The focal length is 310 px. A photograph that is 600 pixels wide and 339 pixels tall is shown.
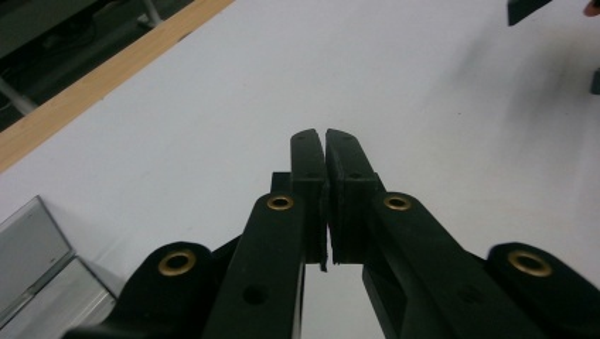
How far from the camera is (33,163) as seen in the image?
1.031 feet

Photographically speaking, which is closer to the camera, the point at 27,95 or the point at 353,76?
the point at 353,76

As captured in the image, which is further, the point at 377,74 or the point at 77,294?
the point at 377,74

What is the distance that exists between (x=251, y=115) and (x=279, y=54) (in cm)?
10.2

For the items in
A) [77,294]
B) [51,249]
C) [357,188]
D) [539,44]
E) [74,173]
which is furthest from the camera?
[539,44]

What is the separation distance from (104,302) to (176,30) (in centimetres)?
38.4

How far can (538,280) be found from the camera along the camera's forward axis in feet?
0.186

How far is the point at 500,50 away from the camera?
1.074 ft

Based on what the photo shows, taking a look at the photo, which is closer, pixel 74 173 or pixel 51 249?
pixel 51 249

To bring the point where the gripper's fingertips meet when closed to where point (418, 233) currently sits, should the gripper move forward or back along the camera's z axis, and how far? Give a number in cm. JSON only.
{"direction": "back", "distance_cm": 4.2}

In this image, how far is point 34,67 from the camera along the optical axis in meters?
1.659

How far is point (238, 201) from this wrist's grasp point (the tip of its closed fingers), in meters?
0.167

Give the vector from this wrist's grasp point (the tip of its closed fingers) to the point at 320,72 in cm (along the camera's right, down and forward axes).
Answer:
(1.8, -10.4, 23.5)

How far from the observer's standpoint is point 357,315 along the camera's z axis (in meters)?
0.201

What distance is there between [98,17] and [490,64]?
2290 mm

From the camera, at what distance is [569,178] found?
0.236 metres

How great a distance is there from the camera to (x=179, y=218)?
0.258 metres

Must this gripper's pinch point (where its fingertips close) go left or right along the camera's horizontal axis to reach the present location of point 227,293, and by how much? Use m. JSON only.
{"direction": "left", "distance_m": 0.017}

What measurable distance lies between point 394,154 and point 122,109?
0.980 ft

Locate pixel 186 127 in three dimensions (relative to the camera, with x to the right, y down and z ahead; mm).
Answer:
(-119, -44, 319)

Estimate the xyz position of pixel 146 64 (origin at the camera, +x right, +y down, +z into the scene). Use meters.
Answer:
(-0.205, -0.141, 0.408)

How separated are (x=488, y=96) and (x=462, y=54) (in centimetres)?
6.7

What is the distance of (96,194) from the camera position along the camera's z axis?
28.3 cm

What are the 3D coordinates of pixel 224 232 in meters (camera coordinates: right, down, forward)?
(-0.061, 0.050, 0.246)

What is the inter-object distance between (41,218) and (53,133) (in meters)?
0.131

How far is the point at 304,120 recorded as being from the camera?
30.4 cm

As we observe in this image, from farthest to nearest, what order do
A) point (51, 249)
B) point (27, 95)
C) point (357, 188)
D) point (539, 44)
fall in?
point (27, 95) → point (539, 44) → point (51, 249) → point (357, 188)
